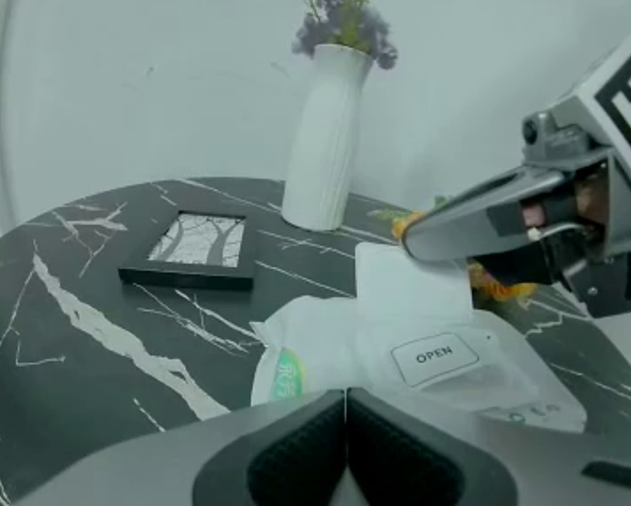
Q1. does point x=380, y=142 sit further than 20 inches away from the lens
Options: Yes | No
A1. Yes

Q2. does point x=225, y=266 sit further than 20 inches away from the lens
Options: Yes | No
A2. No

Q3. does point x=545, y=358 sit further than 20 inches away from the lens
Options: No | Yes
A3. No

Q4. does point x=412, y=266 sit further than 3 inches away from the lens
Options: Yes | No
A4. Yes

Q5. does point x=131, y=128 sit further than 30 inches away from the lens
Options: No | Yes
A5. No

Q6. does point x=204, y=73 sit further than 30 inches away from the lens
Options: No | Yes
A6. No

